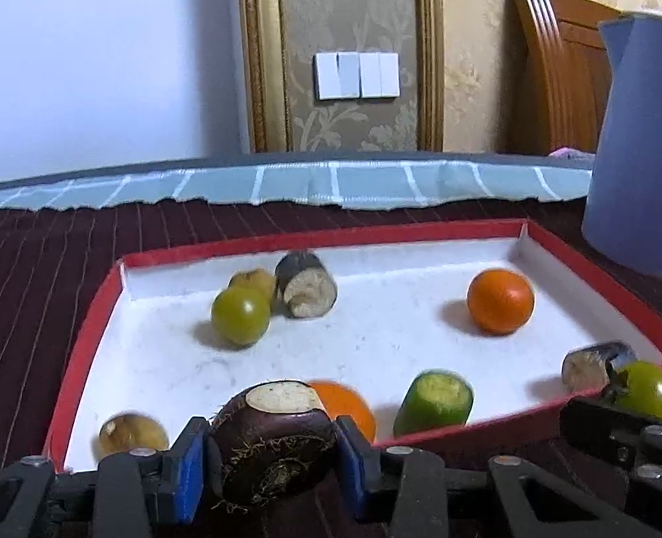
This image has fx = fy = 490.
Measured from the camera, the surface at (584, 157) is 100cm away.
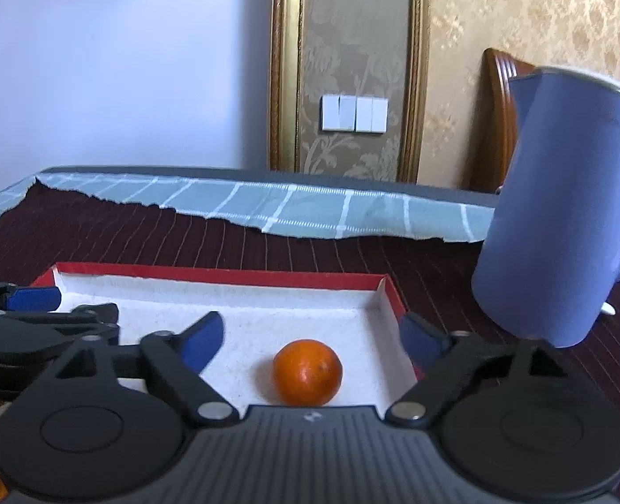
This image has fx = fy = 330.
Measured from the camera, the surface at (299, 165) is 82cm away.
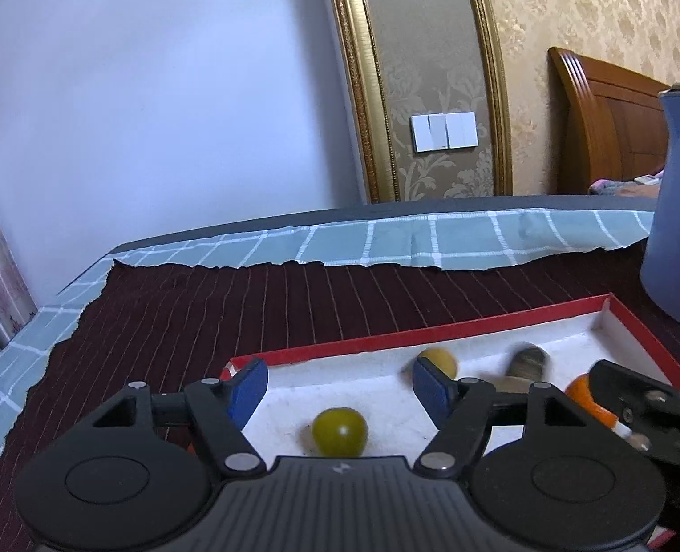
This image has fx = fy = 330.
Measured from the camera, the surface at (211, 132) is 75cm away.
